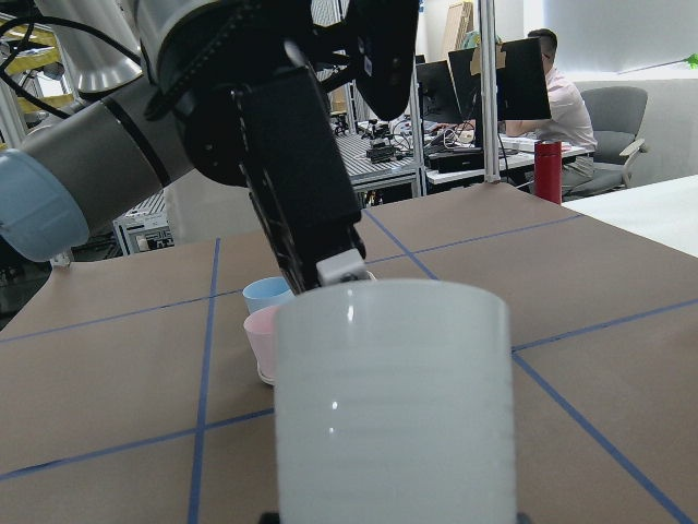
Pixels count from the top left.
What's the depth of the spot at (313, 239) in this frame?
Maybe 219 millimetres.
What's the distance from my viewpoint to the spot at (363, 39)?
280 millimetres or so.
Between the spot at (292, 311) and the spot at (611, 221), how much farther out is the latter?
Something like 1147 millimetres.
